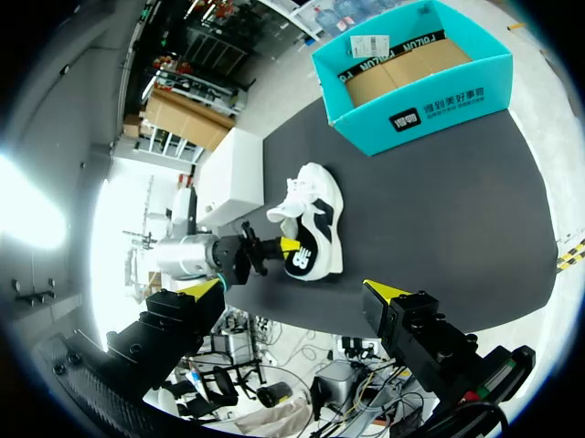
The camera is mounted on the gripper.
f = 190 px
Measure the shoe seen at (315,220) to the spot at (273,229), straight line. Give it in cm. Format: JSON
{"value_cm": 24.7}
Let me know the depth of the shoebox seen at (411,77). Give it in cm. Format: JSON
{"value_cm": 32.7}
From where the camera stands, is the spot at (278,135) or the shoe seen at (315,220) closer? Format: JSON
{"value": "shoe seen at (315,220)"}
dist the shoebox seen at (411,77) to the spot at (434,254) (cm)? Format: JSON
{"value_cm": 42.6}
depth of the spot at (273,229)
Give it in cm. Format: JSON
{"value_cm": 63.1}
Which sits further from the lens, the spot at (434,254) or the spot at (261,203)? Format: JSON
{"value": "spot at (261,203)"}
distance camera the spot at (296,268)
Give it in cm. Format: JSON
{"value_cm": 40.4}
